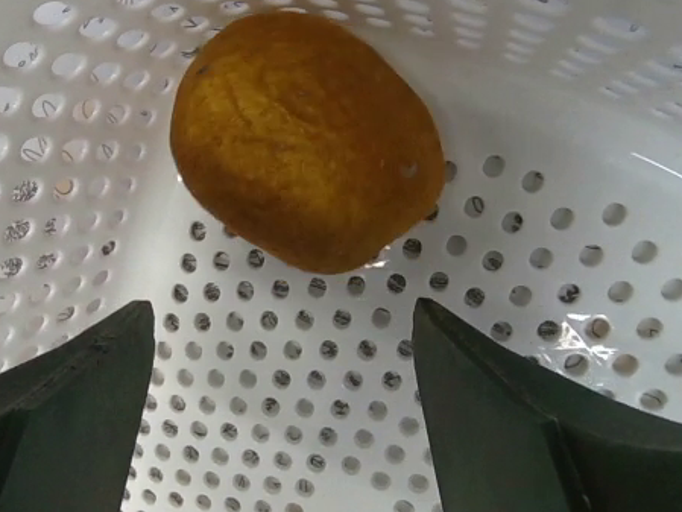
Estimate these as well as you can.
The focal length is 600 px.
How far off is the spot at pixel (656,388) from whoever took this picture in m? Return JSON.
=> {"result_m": 0.167}
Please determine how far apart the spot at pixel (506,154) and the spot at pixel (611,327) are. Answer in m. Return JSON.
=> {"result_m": 0.054}
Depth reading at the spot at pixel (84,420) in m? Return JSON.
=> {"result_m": 0.098}
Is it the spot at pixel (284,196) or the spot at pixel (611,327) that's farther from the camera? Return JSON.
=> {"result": "spot at pixel (611,327)"}
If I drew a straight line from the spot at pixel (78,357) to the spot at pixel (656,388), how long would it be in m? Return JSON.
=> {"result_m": 0.147}
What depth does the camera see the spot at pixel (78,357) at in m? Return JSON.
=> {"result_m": 0.100}
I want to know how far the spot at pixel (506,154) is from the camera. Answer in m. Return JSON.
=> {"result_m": 0.158}
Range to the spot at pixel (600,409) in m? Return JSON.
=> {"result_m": 0.085}
